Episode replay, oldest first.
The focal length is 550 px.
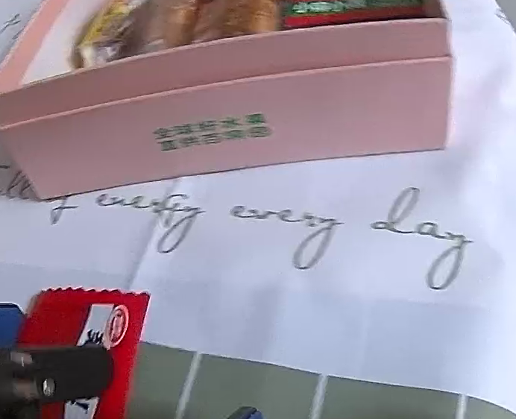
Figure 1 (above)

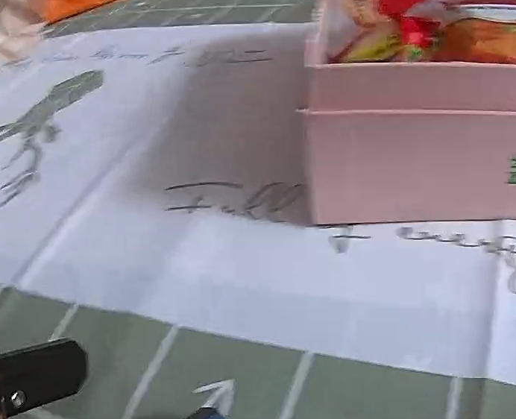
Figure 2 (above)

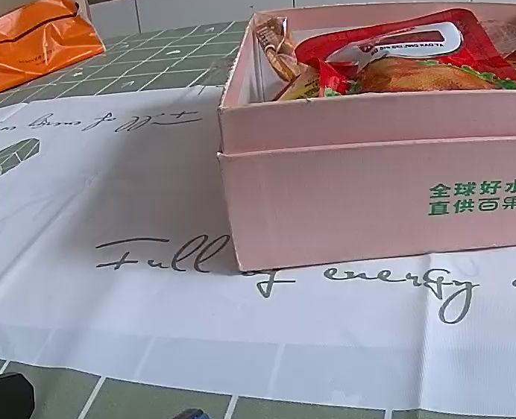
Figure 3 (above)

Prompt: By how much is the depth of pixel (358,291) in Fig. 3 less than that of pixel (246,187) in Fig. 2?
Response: 52 millimeters

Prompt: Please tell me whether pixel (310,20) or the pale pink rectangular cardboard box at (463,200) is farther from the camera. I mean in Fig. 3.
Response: pixel (310,20)

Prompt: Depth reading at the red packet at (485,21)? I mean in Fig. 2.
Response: 224 millimeters

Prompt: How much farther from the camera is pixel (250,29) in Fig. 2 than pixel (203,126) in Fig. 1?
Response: 199 millimeters

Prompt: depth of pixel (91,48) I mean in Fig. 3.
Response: 630 millimeters

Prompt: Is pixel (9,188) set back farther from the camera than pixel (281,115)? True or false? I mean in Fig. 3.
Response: true

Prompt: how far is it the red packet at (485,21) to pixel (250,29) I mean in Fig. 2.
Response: 238 millimeters

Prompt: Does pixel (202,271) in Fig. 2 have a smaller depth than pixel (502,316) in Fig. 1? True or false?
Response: false

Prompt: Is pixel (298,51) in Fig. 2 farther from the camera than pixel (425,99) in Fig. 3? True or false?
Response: true

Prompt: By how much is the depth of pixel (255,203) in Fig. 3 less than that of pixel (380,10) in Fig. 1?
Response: 40 millimeters

